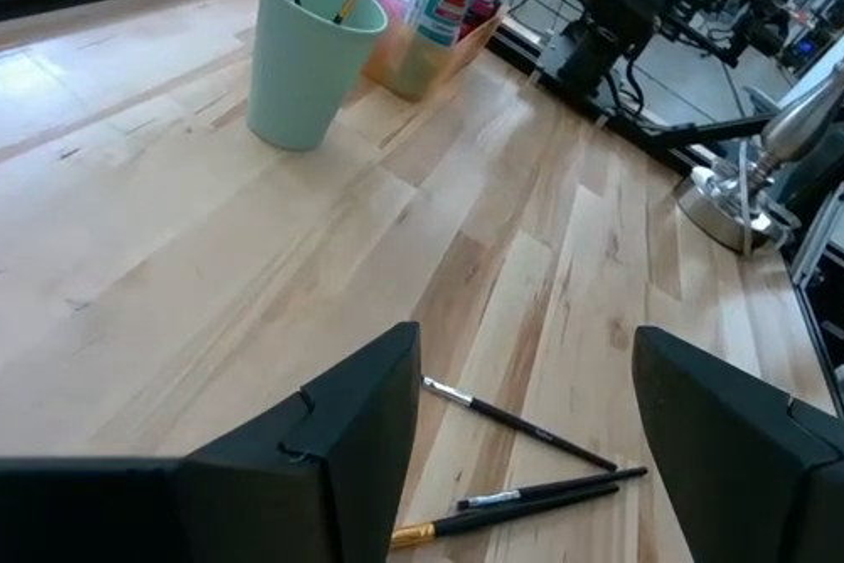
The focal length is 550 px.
By how much, and which way, is the light green cup off to the side of the gripper? Use inches. Answer in a sentence.
Lining my fingers up with the light green cup takes a sideways move of 5 inches to the left.
How far should the end effector advance along its axis to be level with the light green cup? Use inches. Answer in a sentence.
The forward distance from the fingertips along the tool axis to the light green cup is 10 inches.
up or down in the picture so the gripper points at the light green cup
Answer in a sentence.
From the wrist cam's viewpoint, getting the tool on the light green cup means going up.
